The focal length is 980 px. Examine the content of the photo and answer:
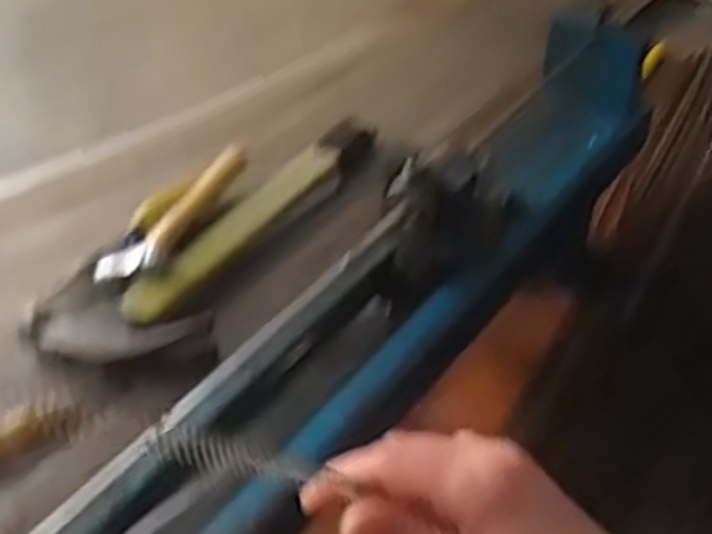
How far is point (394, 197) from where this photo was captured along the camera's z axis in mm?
542

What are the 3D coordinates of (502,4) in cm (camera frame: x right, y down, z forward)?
(15.7, -28.1, 104.4)

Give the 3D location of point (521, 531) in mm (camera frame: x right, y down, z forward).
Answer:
(63, 101, 375)

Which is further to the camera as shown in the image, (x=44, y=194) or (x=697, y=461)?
(x=44, y=194)

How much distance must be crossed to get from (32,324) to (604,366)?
0.369m

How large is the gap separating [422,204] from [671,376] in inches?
7.15

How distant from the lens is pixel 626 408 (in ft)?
1.972

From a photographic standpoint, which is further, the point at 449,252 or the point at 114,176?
the point at 114,176

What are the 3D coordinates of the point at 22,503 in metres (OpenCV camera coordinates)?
(-0.192, 0.136, 0.561)

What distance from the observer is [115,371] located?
2.012 feet

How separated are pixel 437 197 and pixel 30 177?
41.0 centimetres

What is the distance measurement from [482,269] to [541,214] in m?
0.061

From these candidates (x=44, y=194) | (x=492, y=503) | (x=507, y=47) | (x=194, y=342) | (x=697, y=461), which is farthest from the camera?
(x=507, y=47)

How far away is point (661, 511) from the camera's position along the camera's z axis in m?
0.577

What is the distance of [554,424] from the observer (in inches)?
25.81

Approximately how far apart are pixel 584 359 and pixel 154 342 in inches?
10.87

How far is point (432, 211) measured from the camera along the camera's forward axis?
540 millimetres

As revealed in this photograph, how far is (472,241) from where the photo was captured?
58.0 centimetres

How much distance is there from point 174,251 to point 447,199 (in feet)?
0.792

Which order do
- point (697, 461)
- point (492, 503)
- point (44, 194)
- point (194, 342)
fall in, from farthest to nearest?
point (44, 194)
point (194, 342)
point (697, 461)
point (492, 503)

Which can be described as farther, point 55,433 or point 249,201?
point 249,201

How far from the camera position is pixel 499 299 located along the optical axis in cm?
61.7

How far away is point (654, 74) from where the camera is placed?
35.53 inches
